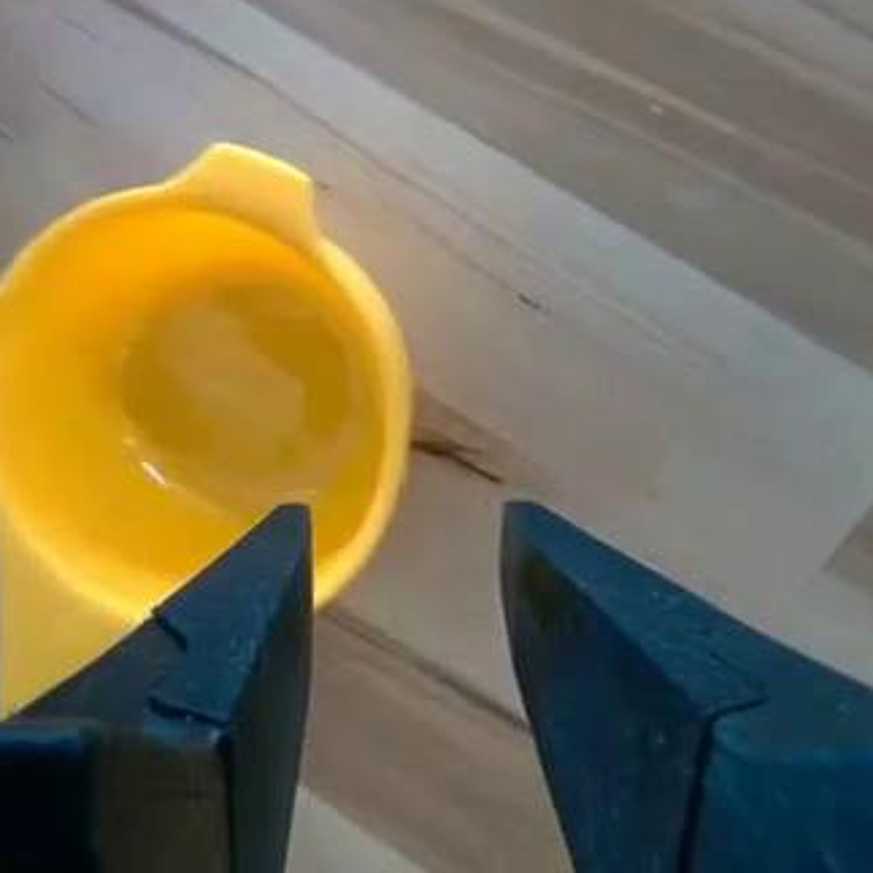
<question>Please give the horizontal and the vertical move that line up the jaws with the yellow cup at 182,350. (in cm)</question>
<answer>4.0 centimeters to the left and 0.3 centimeters up, roughly.</answer>
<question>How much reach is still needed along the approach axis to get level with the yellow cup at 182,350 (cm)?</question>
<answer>Estimated 6.7 centimeters.</answer>
